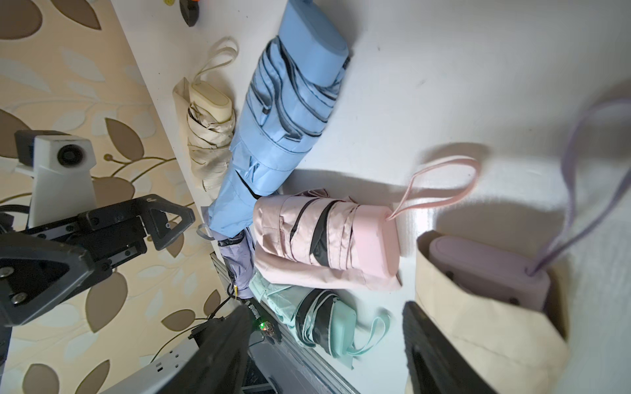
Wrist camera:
### Suppose a robot drags the lilac handle near (488, 270) a little to the left. Relative to the image, is that toward the centre or away from the centre?
Toward the centre.

### Sweeping the beige umbrella near (208, 137) closer to the lilac handle near (488, 270): fingers go on which side of the beige umbrella near (208, 137), left or right, in the camera view?
Left.

### Should someone behind the camera, looking the same way, grab the beige umbrella near (208, 137) with their left or right hand to avoid reaching across their body?
Left.

### A caption banner slides in from one edge of the photo. From which edge, bottom or top, must it come to cover the beige umbrella near (208, 137) before the lilac handle near (488, 270)?
Top.

